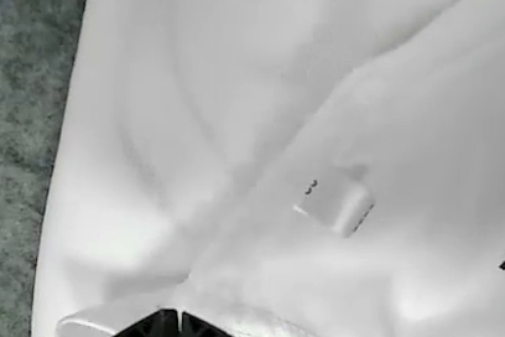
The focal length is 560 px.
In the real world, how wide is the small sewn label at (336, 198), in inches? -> 0.7 in
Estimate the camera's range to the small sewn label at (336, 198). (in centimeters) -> 16.0 cm
